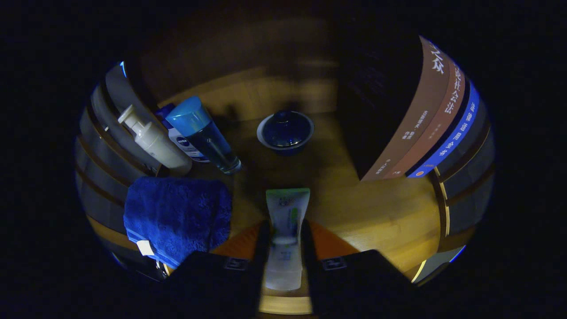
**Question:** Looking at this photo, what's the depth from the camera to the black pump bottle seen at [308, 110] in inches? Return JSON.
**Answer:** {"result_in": null}

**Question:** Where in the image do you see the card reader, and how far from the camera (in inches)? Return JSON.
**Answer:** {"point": null, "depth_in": null}

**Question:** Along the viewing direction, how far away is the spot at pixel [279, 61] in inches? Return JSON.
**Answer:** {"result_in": 6.8}

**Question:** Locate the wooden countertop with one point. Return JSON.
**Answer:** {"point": [381, 212]}

